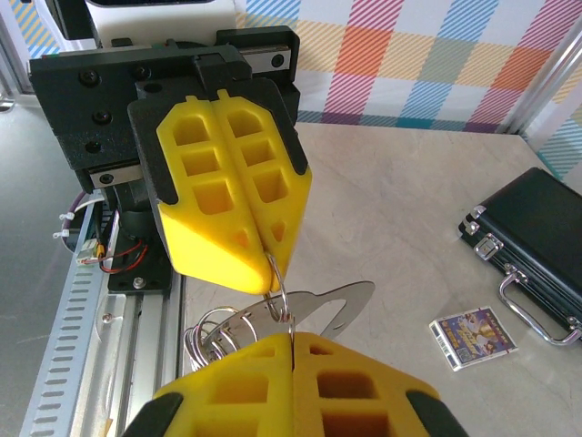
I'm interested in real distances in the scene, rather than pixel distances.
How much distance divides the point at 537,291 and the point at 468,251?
101 mm

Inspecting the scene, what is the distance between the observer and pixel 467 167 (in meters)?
0.68

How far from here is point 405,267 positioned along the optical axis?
504 millimetres

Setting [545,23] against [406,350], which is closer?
[406,350]

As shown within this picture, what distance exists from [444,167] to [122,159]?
25.35 inches

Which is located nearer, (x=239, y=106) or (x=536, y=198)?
(x=239, y=106)

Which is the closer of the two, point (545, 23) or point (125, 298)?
point (125, 298)

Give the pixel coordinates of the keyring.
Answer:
(350,305)

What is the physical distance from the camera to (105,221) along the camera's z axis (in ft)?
1.57

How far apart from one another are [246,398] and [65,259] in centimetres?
44.2

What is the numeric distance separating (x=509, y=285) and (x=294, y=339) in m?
0.53

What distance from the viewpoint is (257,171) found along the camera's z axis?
0.376ft

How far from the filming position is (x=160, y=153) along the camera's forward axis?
0.11 m

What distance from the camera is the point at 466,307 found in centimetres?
47.8

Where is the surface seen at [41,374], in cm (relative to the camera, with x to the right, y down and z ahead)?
(-24.1, 15.2, 34.8)

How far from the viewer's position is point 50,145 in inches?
21.50

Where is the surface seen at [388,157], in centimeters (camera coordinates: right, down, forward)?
(19.0, -11.7, 66.5)

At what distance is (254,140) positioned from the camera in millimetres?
119
